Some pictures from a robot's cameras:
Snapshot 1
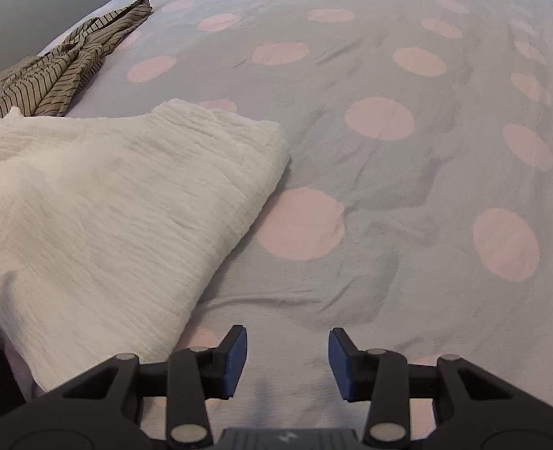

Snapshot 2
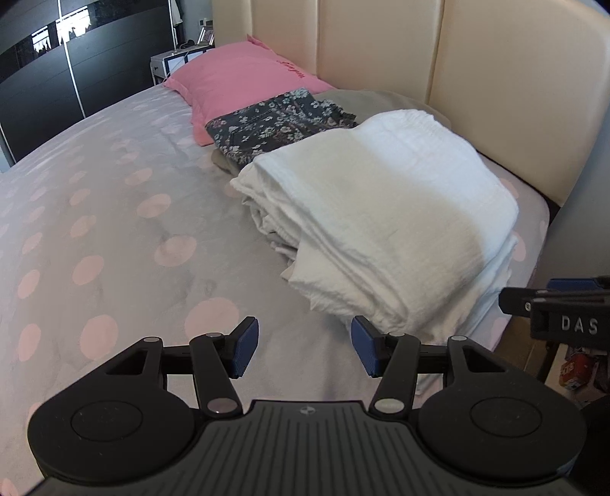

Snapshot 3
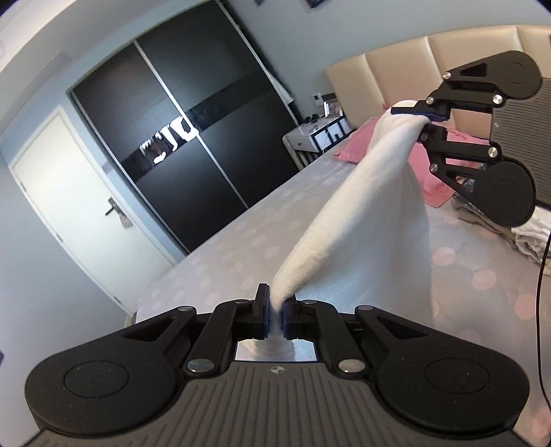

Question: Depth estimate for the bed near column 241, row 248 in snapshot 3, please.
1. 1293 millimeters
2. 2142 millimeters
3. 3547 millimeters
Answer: 1.

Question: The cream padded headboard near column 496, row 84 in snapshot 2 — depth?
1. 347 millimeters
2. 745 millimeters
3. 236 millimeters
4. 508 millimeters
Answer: 4.

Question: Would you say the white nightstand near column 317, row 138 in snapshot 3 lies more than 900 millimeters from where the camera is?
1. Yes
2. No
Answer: 1.

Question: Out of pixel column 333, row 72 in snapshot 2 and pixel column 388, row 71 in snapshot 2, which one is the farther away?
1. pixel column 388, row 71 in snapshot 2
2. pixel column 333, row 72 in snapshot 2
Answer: 2.

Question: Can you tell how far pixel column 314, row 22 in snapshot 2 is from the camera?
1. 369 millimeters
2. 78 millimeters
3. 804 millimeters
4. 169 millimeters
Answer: 3.

